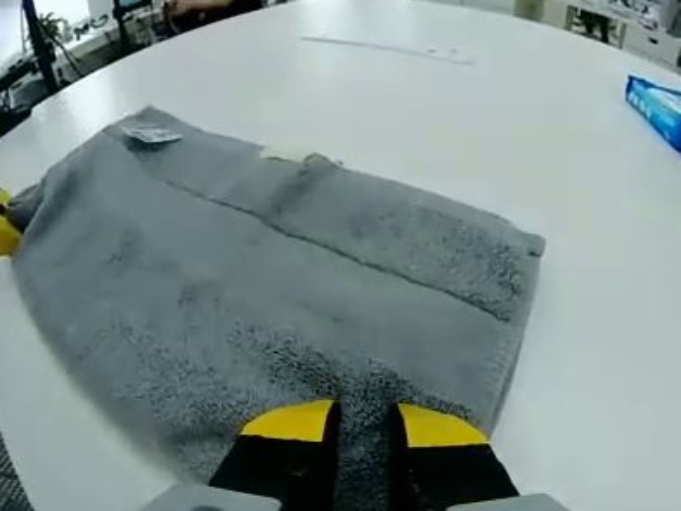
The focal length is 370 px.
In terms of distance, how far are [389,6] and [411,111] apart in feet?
2.411

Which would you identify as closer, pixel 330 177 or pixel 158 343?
pixel 158 343

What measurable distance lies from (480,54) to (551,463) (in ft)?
1.735

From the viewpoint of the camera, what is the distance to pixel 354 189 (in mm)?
194

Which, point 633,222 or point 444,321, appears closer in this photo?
point 444,321

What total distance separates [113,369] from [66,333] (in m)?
0.045

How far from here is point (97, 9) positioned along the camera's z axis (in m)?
2.285

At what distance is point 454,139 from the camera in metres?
0.268

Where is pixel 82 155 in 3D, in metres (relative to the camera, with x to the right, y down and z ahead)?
(-0.196, -0.071, 0.218)

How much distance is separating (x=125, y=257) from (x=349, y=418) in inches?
5.52

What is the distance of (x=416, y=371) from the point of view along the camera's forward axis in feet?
0.394

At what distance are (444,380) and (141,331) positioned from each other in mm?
123

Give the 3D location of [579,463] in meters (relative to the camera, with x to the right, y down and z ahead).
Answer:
(0.090, 0.083, 0.102)

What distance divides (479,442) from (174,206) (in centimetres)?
19.3

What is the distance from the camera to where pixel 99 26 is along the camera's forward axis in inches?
66.49

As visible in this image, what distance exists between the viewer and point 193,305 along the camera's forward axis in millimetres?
149

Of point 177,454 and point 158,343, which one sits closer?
point 177,454

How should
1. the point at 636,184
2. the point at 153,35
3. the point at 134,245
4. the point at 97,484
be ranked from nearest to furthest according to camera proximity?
the point at 97,484
the point at 134,245
the point at 636,184
the point at 153,35

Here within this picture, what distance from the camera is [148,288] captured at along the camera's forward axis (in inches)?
6.17

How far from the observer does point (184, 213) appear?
0.635 ft

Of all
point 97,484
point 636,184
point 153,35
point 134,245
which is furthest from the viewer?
point 153,35

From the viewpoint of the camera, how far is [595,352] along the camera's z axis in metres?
0.135

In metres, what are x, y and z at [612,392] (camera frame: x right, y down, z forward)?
(0.118, 0.063, 0.120)
